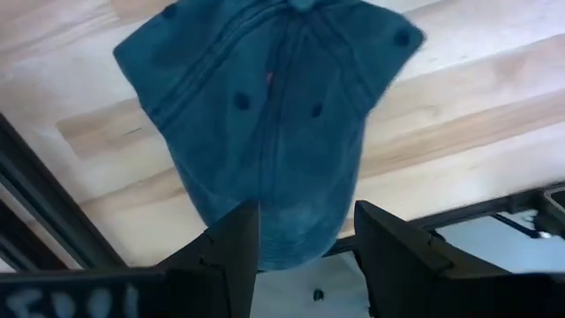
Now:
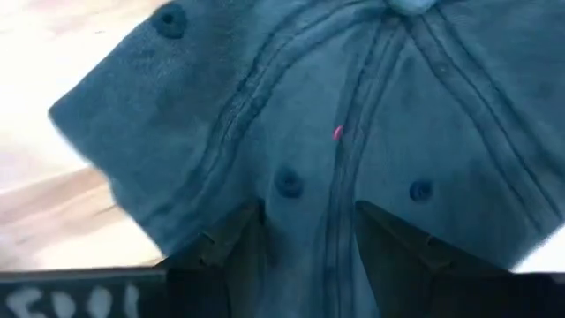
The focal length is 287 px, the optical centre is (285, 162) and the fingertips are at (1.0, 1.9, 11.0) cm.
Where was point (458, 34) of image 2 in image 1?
[330, 21]
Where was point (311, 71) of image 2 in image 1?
[253, 40]
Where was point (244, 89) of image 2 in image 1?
[211, 50]
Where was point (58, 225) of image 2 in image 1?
[103, 140]
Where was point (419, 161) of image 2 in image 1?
[315, 94]
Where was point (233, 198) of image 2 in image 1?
[201, 113]
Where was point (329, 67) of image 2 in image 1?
[263, 38]
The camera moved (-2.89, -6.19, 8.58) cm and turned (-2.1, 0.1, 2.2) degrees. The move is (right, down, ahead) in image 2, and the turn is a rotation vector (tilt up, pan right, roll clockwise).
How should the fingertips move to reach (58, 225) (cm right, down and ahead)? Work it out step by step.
Match in image 1: (103, 140)
Lens distortion: small
With the camera's turn undone = (103, 140) rotated by (2.1, -0.1, -2.2) degrees = (101, 136)
Parallax in y = 136 − 225 = -89 px
Pixels from centre = 136 − 162 = -26 px
Depth = (focal length × move down − pixels from centre × move ahead) ÷ parallax = (287 × (-6.19) − (-26) × 8.58) ÷ (-89) = (-1776.53 − (-223.08)) ÷ (-89) = -1553.45 ÷ (-89) = 17.5 cm
Right of the camera ≈ -14.0 cm
Down from the camera ≈ 3.9 cm
From the fingertips = (right, down, depth) − fingertips = (-14.0, 3.9, 17.5) − (1.0, 1.9, 11.0) = (-15.0, 2.0, 6.5) cm
Between the fingers? no
